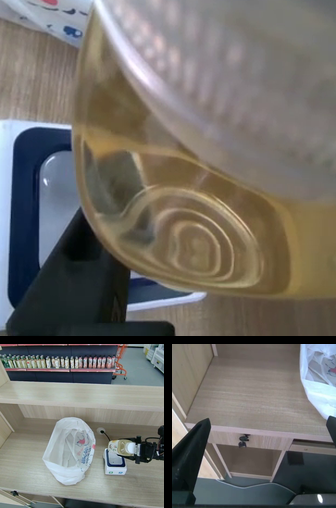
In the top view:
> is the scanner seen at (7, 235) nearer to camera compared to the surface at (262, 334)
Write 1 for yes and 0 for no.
1
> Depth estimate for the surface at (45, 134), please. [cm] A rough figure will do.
18 centimetres.
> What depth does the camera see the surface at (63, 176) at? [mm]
174 millimetres.
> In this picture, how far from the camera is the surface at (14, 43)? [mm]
251 millimetres.
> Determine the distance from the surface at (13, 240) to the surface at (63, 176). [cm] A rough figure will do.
4 centimetres.
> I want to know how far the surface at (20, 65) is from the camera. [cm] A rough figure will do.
25 centimetres.
